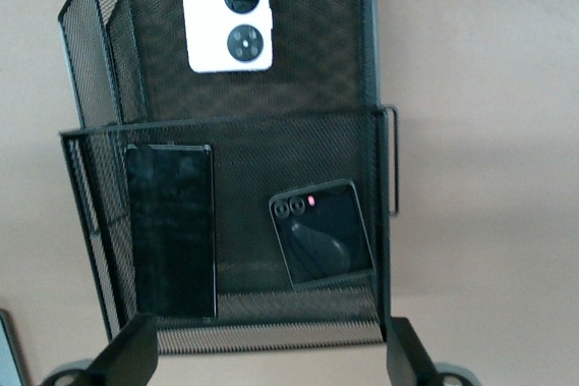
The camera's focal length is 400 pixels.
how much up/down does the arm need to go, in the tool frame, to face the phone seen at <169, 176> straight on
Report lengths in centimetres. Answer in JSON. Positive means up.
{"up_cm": 5}

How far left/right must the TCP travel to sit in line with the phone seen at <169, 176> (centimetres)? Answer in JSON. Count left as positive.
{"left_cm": 9}

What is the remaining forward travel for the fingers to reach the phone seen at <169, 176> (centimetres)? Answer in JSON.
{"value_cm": 16}

